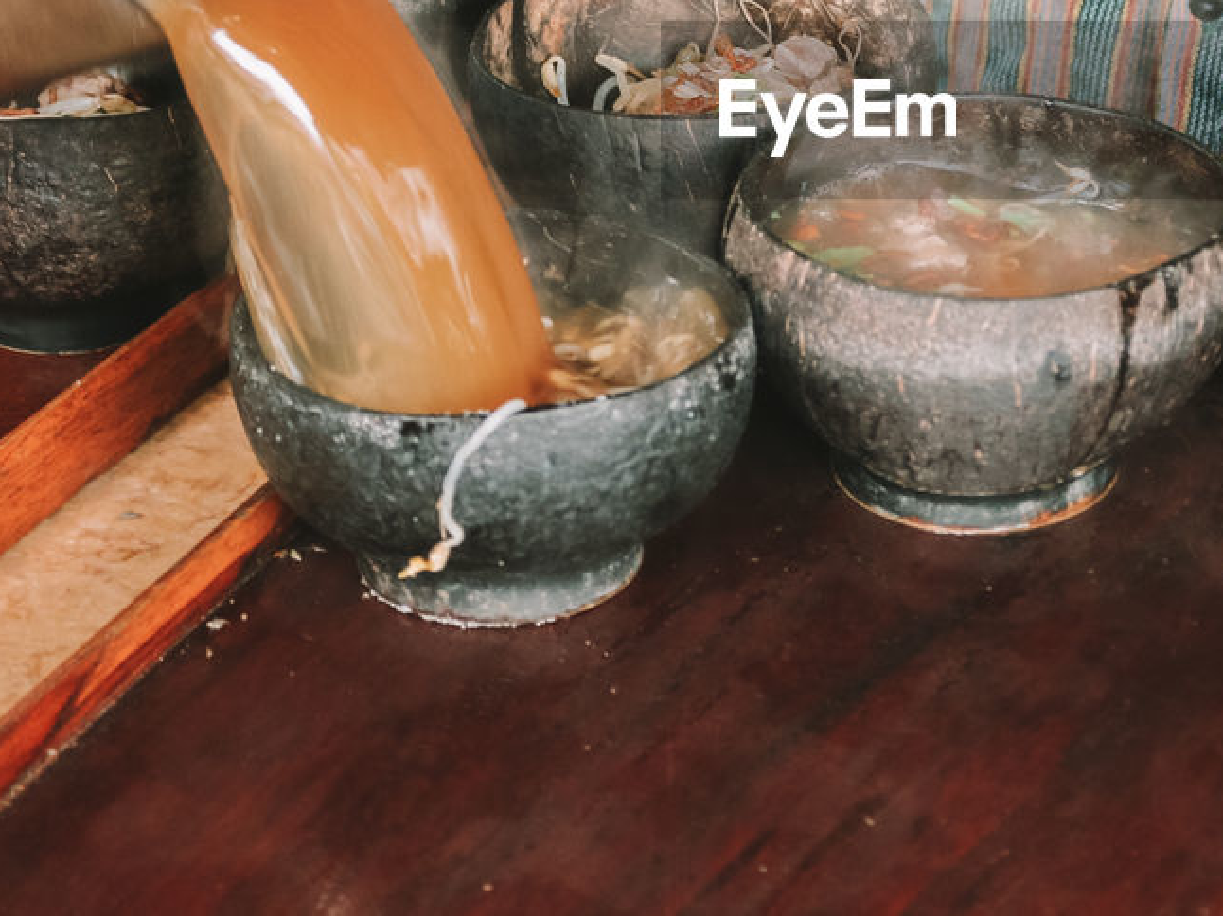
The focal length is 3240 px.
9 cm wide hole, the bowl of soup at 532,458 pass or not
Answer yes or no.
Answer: no
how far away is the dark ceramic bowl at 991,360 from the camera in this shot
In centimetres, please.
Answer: 83.3
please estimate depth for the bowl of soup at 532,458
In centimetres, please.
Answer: 80.1
